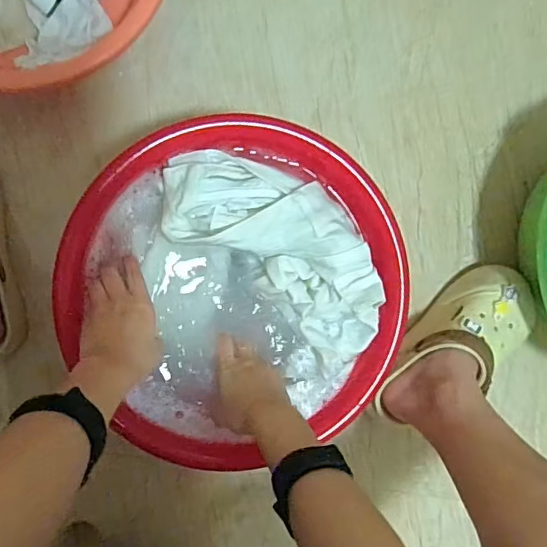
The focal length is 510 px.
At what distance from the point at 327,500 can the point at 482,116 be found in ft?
1.764

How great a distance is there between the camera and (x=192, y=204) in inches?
20.12

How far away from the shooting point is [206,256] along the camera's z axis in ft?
1.825

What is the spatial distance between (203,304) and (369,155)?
0.298 m

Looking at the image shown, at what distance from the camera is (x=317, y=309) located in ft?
1.795

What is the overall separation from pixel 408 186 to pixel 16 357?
0.541 meters

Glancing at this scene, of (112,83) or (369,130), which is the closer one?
(112,83)

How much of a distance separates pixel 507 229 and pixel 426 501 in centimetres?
38.8

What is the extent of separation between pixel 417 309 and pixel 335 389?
7.42 inches

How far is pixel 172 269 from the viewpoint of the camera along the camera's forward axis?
1.776 ft

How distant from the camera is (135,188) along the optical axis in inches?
20.63

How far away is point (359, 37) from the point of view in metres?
0.658

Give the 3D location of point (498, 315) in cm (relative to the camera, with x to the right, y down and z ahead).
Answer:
(26.9, 5.1, 65.6)

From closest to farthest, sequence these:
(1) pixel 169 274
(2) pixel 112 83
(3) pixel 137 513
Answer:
(1) pixel 169 274
(2) pixel 112 83
(3) pixel 137 513

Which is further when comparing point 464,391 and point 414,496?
point 414,496

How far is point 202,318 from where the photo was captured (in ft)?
1.820

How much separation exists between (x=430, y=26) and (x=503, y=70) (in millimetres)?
113

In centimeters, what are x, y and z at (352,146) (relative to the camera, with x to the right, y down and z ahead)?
(9.8, -16.2, 67.1)

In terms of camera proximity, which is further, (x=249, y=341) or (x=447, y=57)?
(x=447, y=57)

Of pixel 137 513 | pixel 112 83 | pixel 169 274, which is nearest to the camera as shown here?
pixel 169 274

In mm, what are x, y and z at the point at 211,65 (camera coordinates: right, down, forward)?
(-78, -254, 616)

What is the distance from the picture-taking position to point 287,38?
640mm

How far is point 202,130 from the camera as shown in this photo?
0.534 metres
